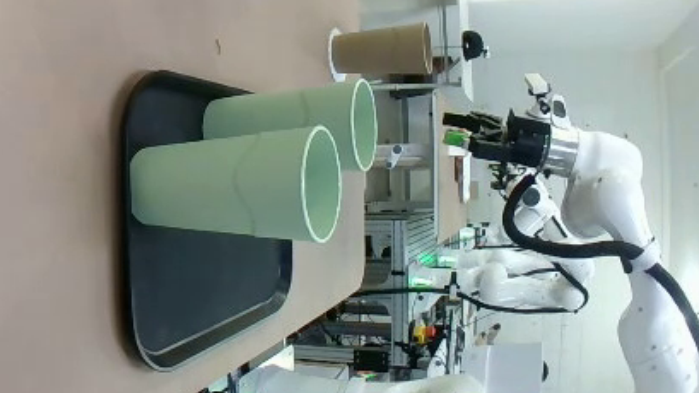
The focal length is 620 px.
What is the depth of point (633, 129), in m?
3.495
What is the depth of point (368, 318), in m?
2.361
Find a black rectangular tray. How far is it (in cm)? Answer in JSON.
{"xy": [199, 286], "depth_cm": 61.3}
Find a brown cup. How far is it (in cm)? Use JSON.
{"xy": [400, 50], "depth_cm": 95.7}
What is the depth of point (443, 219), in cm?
211.4
